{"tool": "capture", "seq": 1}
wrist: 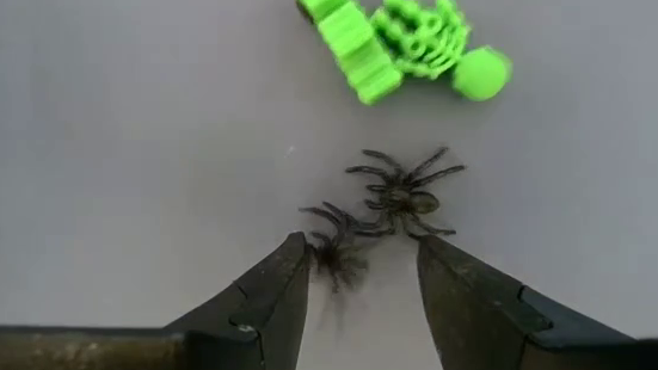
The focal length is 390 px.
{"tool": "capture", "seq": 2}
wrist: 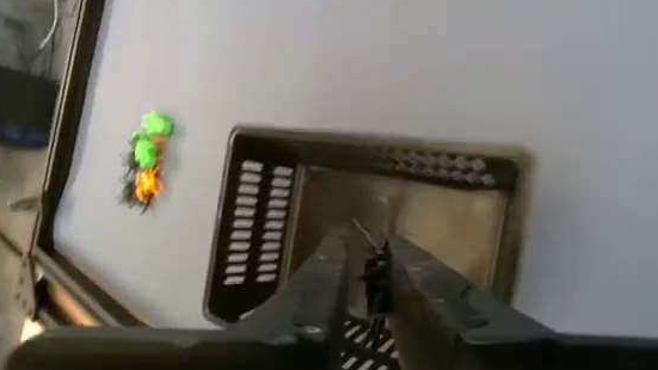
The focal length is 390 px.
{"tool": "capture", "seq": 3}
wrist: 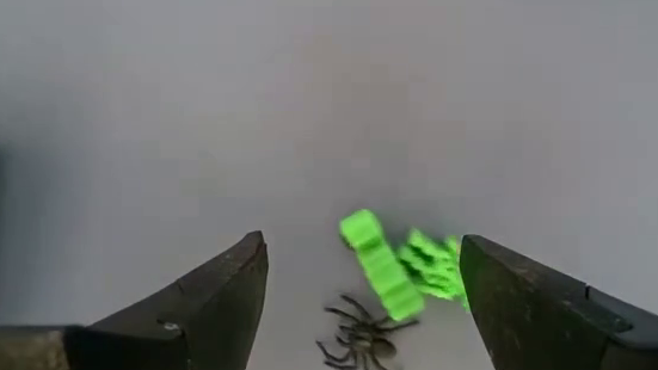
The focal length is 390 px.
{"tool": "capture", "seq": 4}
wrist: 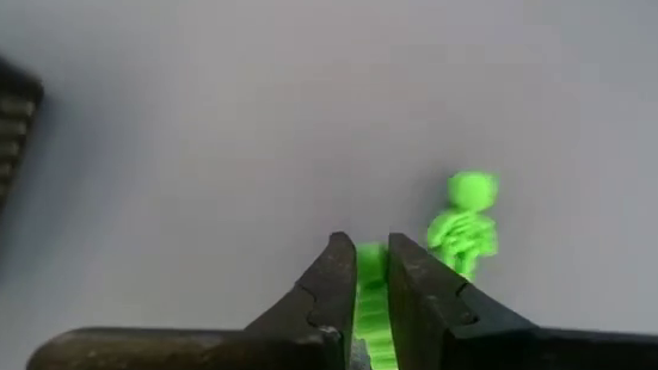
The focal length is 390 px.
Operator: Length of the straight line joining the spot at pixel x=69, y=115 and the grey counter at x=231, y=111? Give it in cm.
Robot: Roughly 5.3 centimeters
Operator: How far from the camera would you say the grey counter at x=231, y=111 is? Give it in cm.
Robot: Roughly 12.3 centimeters
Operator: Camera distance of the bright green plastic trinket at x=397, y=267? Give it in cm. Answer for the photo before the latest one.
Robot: Roughly 11.6 centimeters
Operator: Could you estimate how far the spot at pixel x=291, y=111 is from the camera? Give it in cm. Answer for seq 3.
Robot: Roughly 12.5 centimeters
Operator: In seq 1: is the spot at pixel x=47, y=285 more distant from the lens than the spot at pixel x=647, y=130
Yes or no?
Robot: Yes
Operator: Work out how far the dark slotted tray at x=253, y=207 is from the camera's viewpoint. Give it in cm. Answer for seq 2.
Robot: Roughly 22.9 centimeters
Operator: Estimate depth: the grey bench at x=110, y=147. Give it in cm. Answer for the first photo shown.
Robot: Roughly 10.8 centimeters
